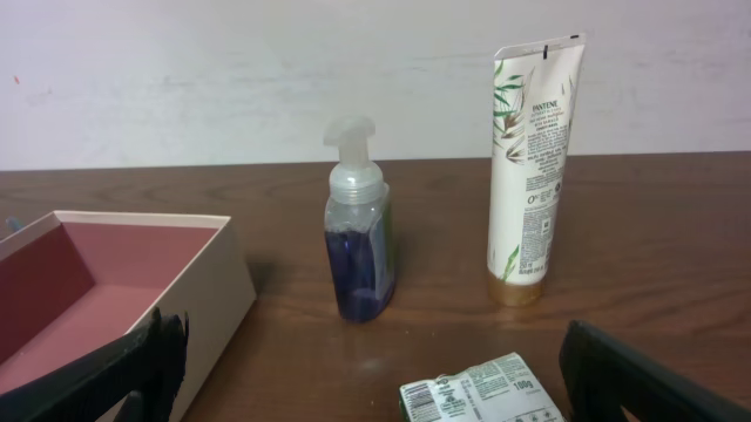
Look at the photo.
Prompt: For a narrow frame that holds only half the photo, right or left, which half should go in so the tube is excluded?
Response: Left

Prompt: If a laser pointer held at the bottle at [358, 205] put its dot on the tube, in which direction across the image was it shining, left or right?
Response: Right

